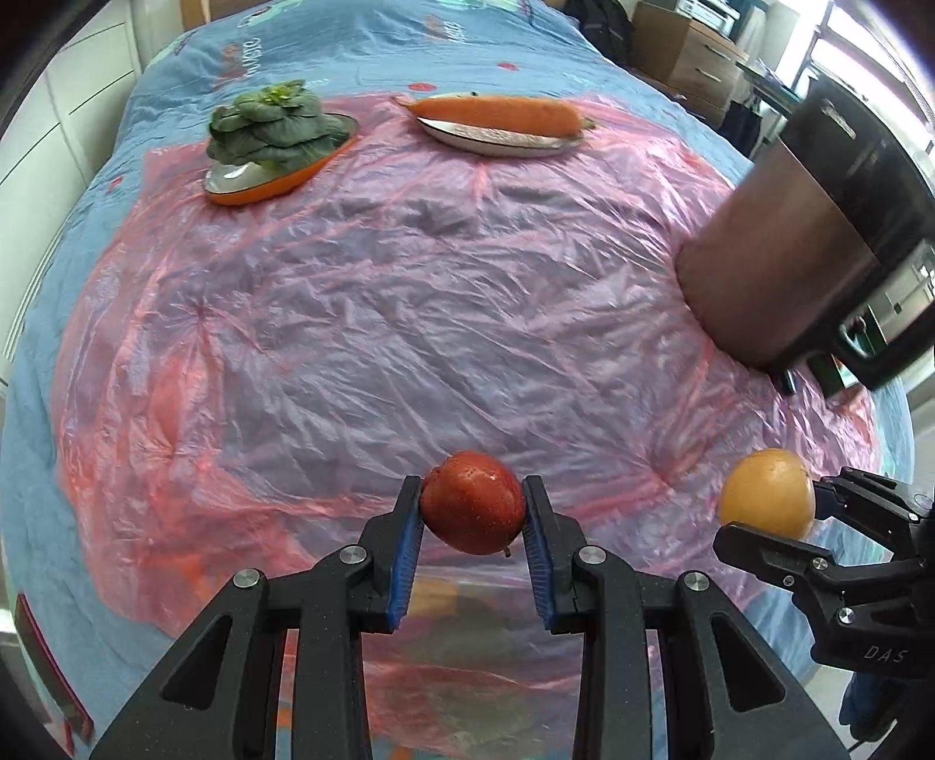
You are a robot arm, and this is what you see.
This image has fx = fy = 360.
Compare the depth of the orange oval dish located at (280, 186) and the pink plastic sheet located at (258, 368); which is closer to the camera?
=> the pink plastic sheet
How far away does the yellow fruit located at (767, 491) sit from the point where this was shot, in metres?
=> approximately 0.102 m
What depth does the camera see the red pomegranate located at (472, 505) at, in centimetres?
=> approximately 9.6 cm
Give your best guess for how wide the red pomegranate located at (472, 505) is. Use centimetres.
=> approximately 3.2 cm
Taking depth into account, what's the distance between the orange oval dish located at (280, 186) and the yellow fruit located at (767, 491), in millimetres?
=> approximately 379 mm
